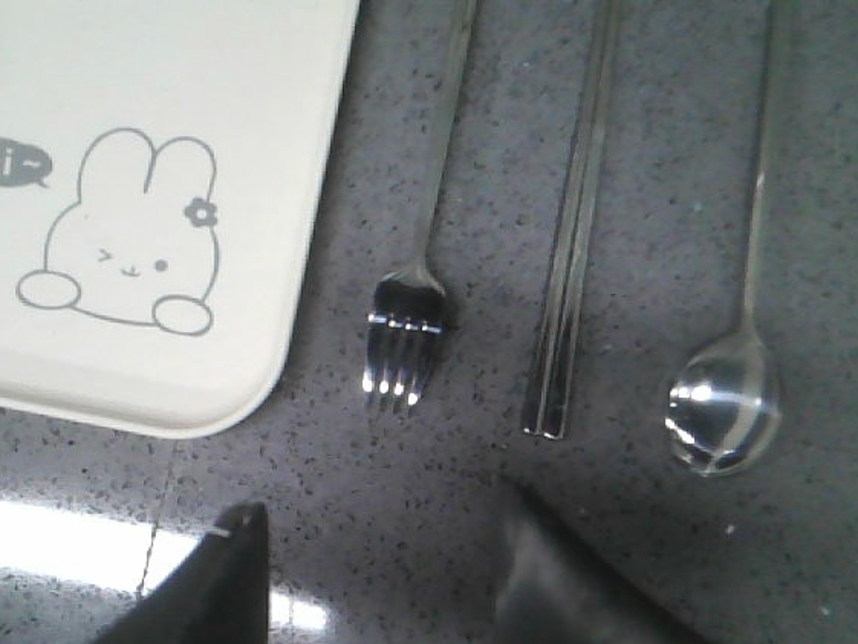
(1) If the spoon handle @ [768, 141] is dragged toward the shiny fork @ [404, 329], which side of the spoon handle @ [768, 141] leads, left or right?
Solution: left
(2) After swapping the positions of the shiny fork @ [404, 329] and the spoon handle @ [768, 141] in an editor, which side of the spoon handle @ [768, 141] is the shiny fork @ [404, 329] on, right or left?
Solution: right
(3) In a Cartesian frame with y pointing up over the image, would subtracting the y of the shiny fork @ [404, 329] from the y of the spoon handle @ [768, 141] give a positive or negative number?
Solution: positive
